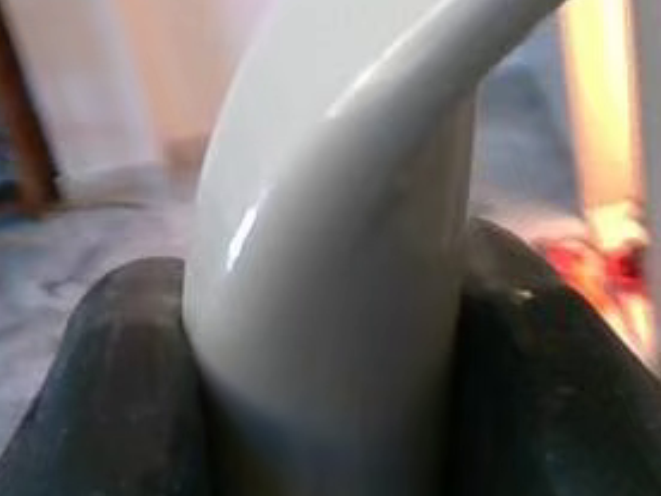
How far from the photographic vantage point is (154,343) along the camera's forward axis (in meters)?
0.073

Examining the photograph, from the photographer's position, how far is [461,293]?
0.244ft

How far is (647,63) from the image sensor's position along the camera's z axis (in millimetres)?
1116

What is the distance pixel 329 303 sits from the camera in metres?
0.065

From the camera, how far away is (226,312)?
0.068 m

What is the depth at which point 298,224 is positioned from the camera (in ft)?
0.210

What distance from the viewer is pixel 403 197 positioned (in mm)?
65

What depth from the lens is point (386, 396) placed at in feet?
0.229

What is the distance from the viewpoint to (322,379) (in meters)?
0.068

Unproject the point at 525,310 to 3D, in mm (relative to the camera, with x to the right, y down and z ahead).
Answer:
(14, 5, 74)
